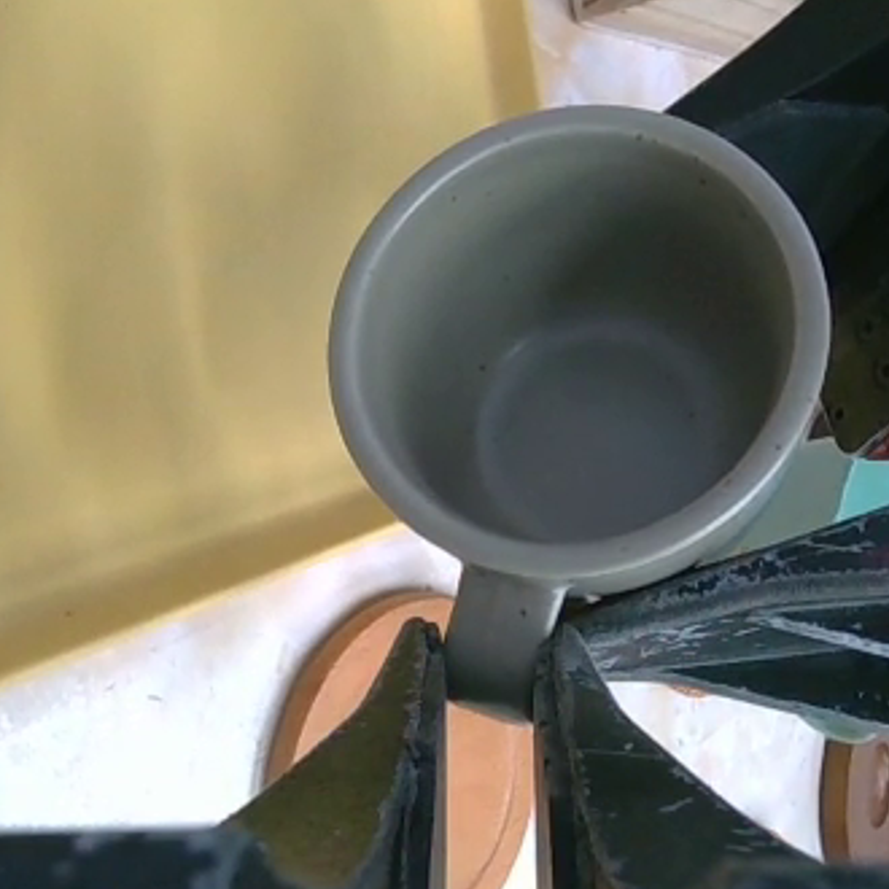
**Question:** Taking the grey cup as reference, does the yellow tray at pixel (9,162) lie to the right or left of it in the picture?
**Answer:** Left

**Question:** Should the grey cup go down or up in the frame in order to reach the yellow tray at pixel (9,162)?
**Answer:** Up

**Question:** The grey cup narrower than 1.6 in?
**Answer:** No

